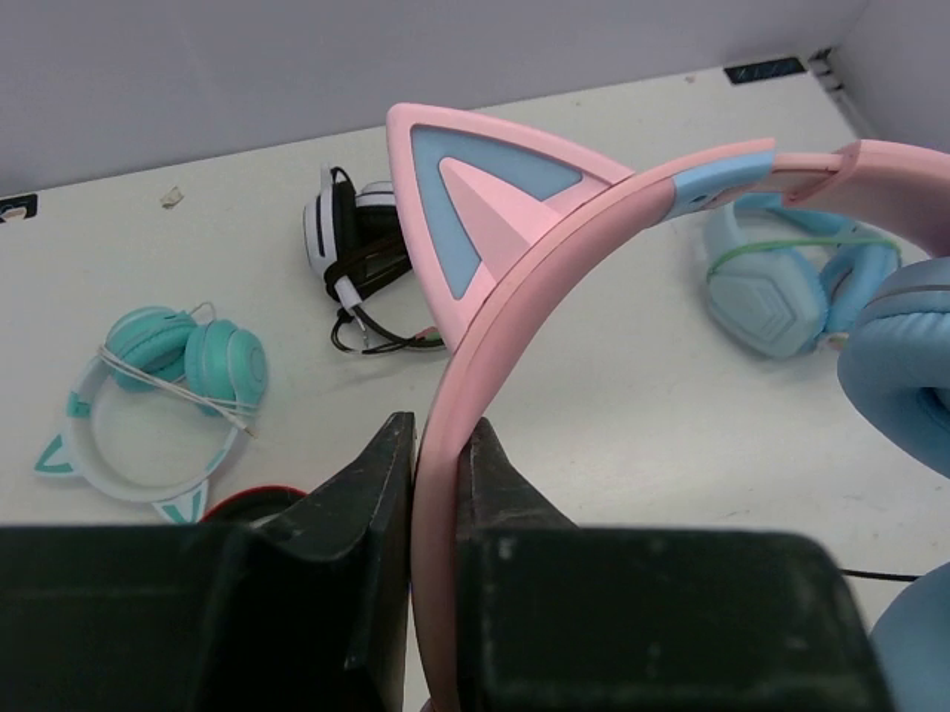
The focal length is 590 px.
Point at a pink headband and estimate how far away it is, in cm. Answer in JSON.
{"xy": [536, 245], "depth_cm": 11.6}
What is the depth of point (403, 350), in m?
0.599
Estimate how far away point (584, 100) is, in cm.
73.9
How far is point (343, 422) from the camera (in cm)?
56.8
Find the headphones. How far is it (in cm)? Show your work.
Pixel: (156, 347)
Edge pixels: (121, 499), (203, 323)
Size in pixels = sqrt((203 - 121)**2 + (499 - 323)**2) = 194 px
Physical size ~ 17.3 cm
Distance from the camera = focal length * physical size / size in pixels = 590 * 17.3 / 194 = 52.6 cm
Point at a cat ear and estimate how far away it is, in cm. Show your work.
Pixel: (483, 184)
Edge pixels: (393, 108), (529, 247)
Size in pixels = sqrt((529 - 393)**2 + (247 - 108)**2) = 194 px
Physical size ~ 4.0 cm
Distance from the camera = focal length * physical size / size in pixels = 590 * 4.0 / 194 = 12.2 cm
